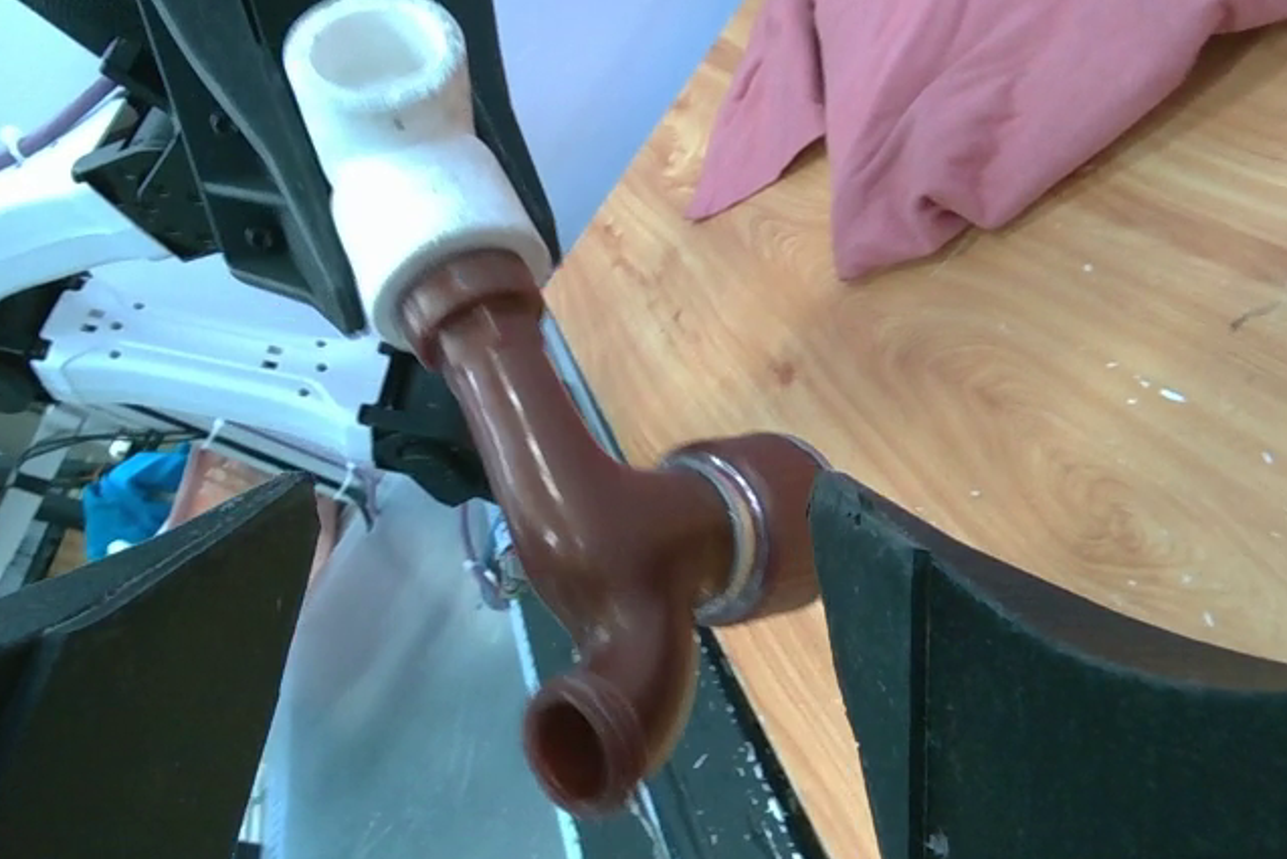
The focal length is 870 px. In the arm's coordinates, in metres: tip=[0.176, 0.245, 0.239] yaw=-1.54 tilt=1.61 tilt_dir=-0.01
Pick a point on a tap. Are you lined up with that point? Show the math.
Tap: pixel (556, 589)
Where the gripper would land, going straight down: (561, 493)
Offset right in the picture ≈ 0.000 m
Offset up in the picture ≈ -0.019 m
Picture right, in the arm's axes = (cos(yaw), sin(yaw)) = (cos(-1.54), sin(-1.54)) = (0.031, -1.000)
Picture up, in the arm's axes = (-sin(yaw), cos(yaw)) = (1.000, 0.031)
Move = offset right · picture right + offset up · picture up = 0.000 · (0.031, -1.000) + (-0.019) · (1.000, 0.031) = (-0.019, -0.001) m
Goal = tip + move = (0.176, 0.245) + (-0.019, -0.001) = (0.157, 0.244) m
Distance to move = √((-0.019)² + (-0.001)²) = 0.019 m
Lined up (within 0.02 m)? 0.019 < 0.02, so yes
